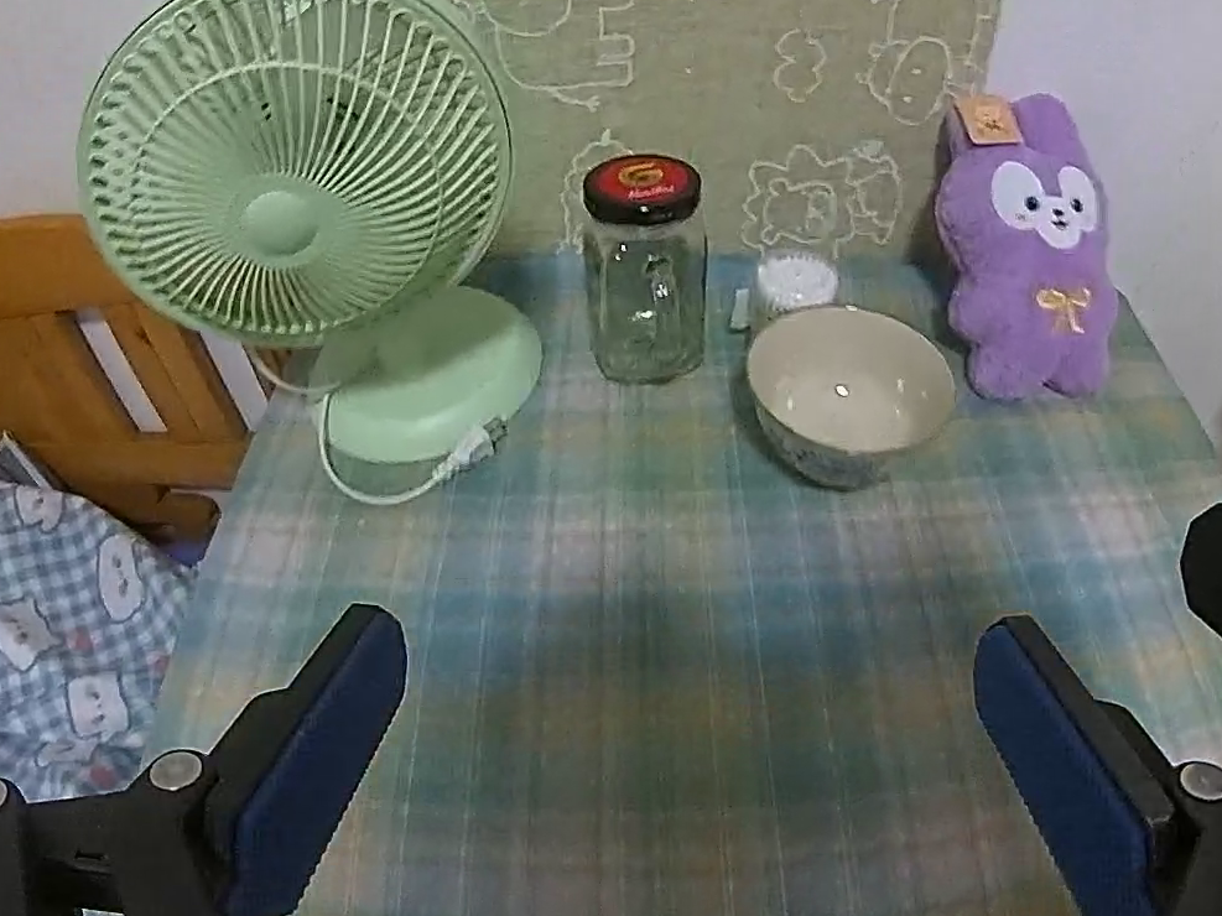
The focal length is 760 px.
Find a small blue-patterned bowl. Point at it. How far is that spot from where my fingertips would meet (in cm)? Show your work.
Where the fingertips would meet: at (685, 600), depth ≈ 13.1 cm
Small blue-patterned bowl: at (846, 384), depth ≈ 47.4 cm
Forward = object depth - fingertip depth = 47.4 - 13.1 = 34.3 cm
Right of the fingertips ≈ 10.1 cm
Down from the fingertips ≈ -4.6 cm
Total distance = sqrt(forward^2 + right^2 + down^2) = sqrt(34.3^2 + 10.1^2 + (-4.6)^2) = 36.1 cm
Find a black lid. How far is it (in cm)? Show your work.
Position in the image: (639, 188)
Edge pixels: (583, 190), (701, 190)
Apparent span = 701 - 583 = 118 px
True span ≈ 7.0 cm
Depth = focal length * true span / apparent span = 760 * 7.0 / 118 = 45.1 cm
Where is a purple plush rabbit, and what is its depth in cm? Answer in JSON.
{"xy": [1024, 217], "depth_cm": 47.4}
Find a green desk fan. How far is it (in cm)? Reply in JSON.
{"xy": [295, 144], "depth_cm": 27.0}
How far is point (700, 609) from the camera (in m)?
0.397
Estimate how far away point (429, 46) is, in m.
0.278
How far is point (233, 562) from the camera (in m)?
0.403
